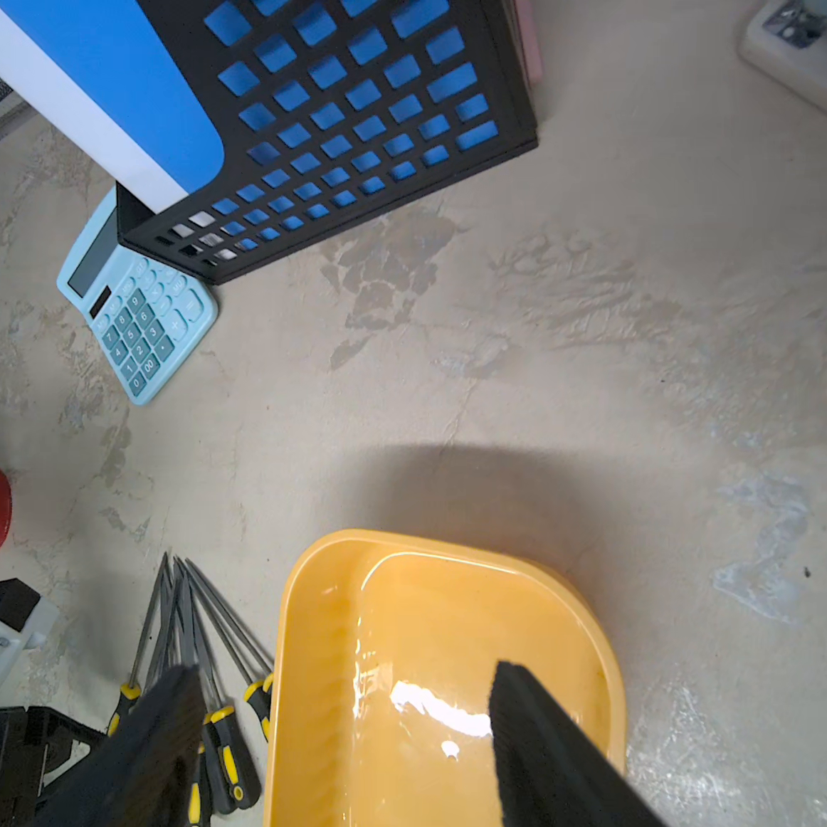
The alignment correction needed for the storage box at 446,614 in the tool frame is 2.3 inches right and 5.2 inches down.
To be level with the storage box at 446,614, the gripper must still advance 5.6 inches.
